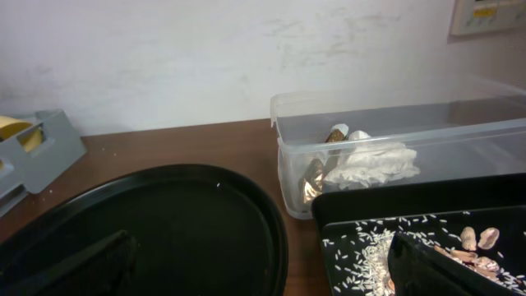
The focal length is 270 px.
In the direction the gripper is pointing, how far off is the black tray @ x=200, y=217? 21.4cm
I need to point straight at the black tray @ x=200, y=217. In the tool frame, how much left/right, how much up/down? left by 8.3cm / down by 16.2cm
